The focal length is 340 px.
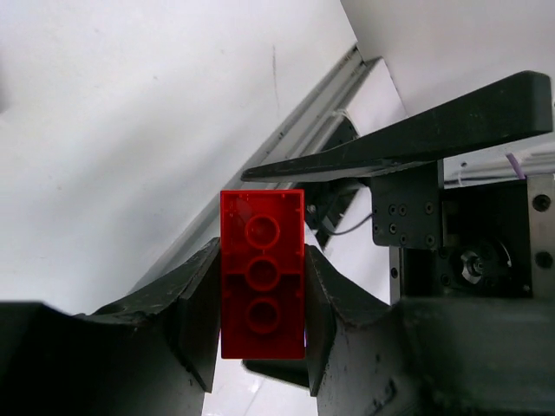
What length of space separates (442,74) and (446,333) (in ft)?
2.37

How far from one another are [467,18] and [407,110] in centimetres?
20.3

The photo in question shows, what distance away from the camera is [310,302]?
0.322ft

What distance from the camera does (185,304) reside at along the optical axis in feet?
0.26

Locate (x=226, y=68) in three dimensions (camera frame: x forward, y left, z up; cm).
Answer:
(41.6, 6.2, 17.6)

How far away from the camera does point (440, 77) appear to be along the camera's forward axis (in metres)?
0.64

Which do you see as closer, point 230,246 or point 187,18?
point 230,246

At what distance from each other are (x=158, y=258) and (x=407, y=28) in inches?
23.01

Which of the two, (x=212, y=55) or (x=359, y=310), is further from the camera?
(x=212, y=55)

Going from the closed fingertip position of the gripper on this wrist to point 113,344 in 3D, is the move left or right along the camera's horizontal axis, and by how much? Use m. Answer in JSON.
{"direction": "left", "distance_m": 0.017}

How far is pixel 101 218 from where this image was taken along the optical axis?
12.19 inches

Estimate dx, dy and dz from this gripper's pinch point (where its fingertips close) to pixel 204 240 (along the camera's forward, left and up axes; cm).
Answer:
(24.6, 7.9, -1.7)

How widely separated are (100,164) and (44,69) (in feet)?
0.29

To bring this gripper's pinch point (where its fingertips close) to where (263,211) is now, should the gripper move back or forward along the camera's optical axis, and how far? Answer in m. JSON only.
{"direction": "back", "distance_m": 0.018}

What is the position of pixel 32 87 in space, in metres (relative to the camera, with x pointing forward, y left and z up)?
(0.277, 0.202, 0.102)

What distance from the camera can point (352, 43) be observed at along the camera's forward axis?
619 mm

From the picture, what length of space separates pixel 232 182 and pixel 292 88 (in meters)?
0.18

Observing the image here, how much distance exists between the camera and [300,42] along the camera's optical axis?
515 mm

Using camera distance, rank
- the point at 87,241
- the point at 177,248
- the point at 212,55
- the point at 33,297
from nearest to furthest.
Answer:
the point at 33,297
the point at 87,241
the point at 177,248
the point at 212,55

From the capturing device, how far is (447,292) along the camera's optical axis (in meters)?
0.16

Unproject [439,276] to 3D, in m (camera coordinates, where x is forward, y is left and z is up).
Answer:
(0.171, -0.082, -0.033)

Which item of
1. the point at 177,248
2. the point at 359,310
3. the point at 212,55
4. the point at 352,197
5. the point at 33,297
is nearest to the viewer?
the point at 359,310

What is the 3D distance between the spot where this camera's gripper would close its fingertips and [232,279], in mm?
24

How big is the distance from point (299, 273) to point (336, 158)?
5.4 centimetres

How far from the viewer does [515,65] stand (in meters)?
0.56

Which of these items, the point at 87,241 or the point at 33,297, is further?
the point at 87,241

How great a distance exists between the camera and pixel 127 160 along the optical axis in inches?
12.93
